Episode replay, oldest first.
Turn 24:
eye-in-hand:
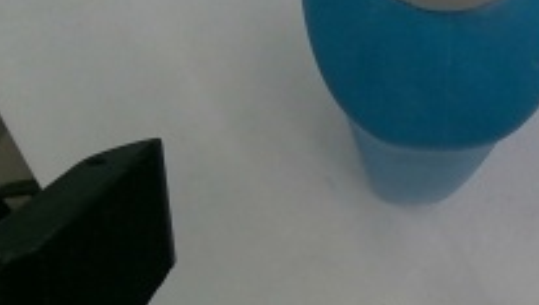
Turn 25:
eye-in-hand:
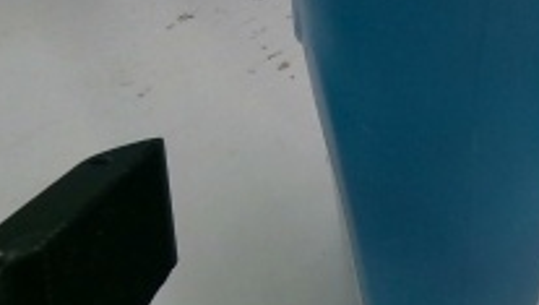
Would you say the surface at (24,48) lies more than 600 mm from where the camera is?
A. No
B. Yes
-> A
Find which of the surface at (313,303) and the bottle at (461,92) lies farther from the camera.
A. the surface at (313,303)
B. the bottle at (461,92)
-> A
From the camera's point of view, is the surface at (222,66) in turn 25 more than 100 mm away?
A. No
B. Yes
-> B
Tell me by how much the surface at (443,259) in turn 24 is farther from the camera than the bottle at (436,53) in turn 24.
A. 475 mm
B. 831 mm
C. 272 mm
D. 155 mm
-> D
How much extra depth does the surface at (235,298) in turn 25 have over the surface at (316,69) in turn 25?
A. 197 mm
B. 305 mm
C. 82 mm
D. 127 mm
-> D
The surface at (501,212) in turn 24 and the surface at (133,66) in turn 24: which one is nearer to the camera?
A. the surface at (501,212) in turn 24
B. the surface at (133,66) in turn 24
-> A
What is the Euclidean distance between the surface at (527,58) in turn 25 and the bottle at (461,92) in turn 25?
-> 9 mm.
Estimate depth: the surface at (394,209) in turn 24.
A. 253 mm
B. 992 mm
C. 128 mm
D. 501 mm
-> A
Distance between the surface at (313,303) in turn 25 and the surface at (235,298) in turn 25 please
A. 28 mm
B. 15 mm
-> A
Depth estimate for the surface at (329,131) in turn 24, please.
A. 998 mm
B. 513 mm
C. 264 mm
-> C
